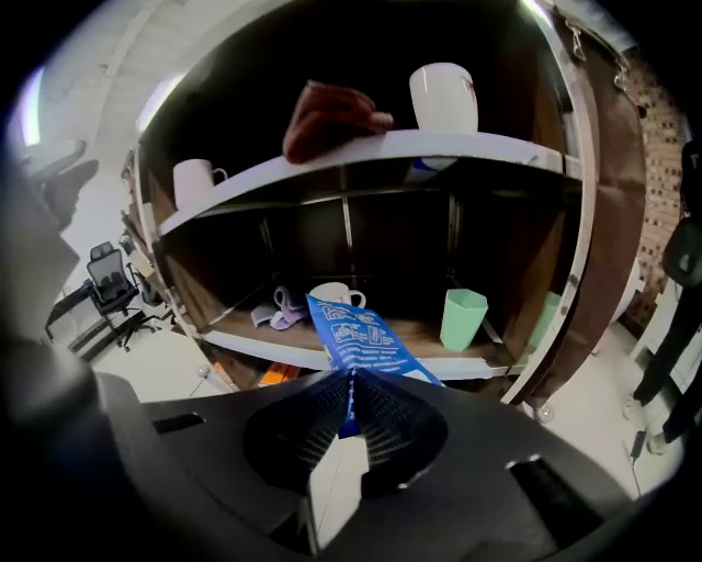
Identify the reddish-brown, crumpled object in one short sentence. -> It looks like a crumpled piece of cloth.
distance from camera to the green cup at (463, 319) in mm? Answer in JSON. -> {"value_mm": 222}
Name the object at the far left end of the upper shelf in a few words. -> A white mug
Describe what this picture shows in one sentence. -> A wrist or gripper camera looks into a dark wooden shelf unit holding cups, a reddish-brown cloth and other small items, with a blue packet held in front and a room with an office chair behind.
